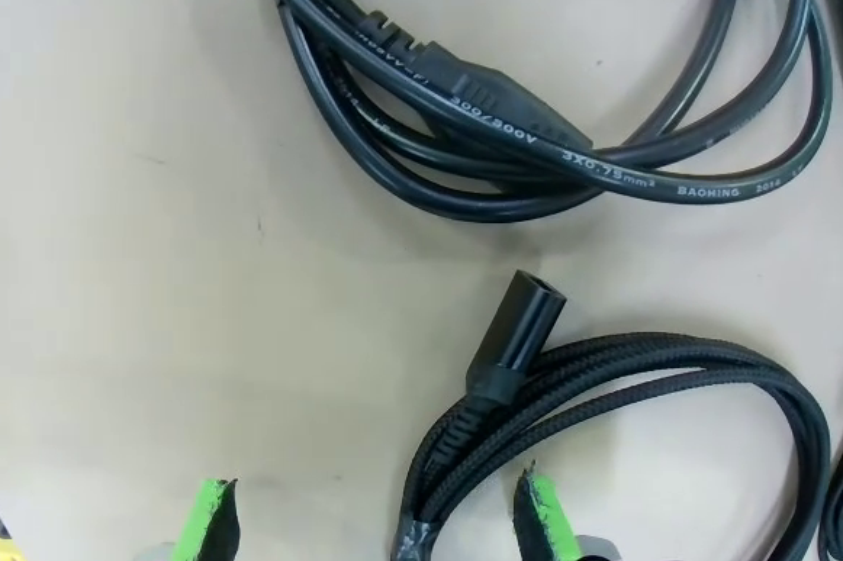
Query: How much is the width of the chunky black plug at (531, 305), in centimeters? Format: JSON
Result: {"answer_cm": 1.3}
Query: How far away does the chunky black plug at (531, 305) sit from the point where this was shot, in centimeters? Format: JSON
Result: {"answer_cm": 12.1}
